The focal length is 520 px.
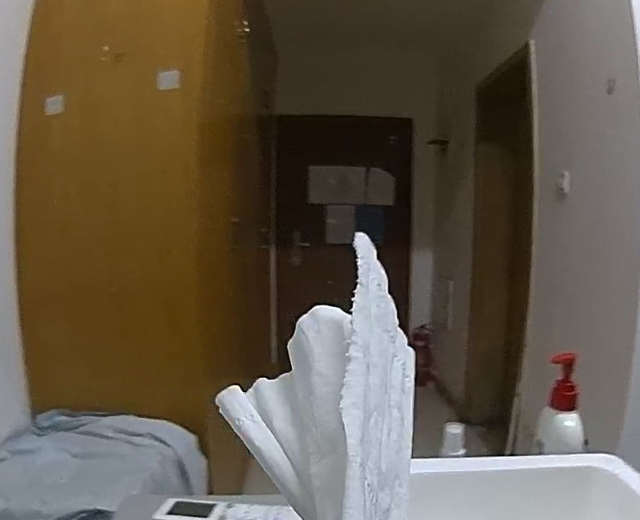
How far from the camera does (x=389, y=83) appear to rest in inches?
155.06

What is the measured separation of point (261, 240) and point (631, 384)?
232.0 centimetres

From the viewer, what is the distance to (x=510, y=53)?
239.0 cm

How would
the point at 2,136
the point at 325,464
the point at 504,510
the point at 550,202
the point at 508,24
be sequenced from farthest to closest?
the point at 508,24
the point at 550,202
the point at 2,136
the point at 504,510
the point at 325,464

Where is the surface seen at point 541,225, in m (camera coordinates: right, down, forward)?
(0.921, -0.185, 2.067)

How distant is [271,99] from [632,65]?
8.588ft

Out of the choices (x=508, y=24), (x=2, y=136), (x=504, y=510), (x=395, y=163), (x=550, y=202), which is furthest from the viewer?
(x=395, y=163)

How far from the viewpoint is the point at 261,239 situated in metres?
3.202

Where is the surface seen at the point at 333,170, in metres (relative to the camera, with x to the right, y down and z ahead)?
(0.097, -0.696, 3.956)

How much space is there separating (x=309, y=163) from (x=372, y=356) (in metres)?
3.910

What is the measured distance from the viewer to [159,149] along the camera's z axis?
4.597 ft

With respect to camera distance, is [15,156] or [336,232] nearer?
[15,156]

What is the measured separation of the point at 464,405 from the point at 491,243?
985 mm

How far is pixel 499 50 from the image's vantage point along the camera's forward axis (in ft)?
8.297

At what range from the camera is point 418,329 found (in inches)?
154.94

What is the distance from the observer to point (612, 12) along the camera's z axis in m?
1.432

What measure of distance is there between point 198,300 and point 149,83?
2.158 feet

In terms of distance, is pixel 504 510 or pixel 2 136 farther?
pixel 2 136

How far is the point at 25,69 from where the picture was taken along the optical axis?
1387mm

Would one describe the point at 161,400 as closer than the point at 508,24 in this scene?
Yes

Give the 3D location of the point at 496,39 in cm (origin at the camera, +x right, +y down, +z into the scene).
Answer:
(91.6, -127.2, 257.4)

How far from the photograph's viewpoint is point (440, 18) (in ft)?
10.183

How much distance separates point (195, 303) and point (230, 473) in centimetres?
75.1
